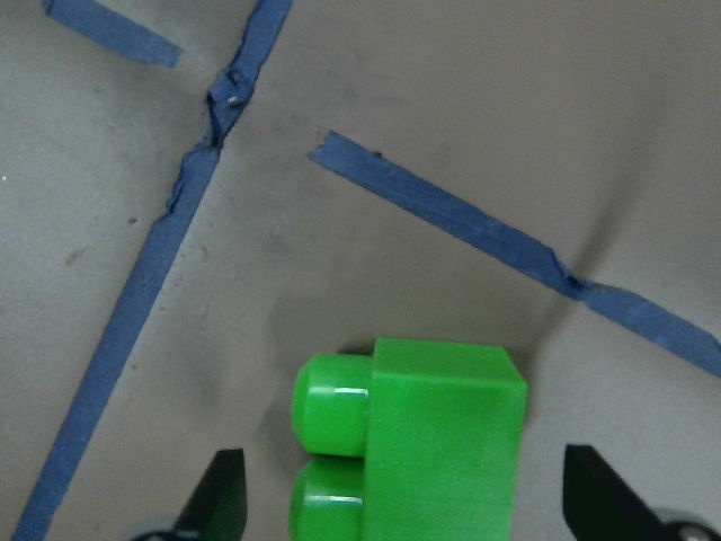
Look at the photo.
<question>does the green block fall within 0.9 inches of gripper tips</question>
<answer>Nope</answer>
